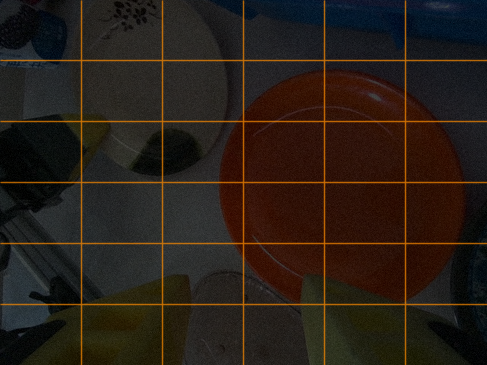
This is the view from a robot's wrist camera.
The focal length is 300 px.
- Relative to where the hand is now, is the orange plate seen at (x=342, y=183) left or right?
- right
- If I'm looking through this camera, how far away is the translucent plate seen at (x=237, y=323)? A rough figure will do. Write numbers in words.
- twenty-five centimetres
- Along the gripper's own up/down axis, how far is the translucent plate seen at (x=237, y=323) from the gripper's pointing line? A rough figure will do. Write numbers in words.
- fifteen centimetres down
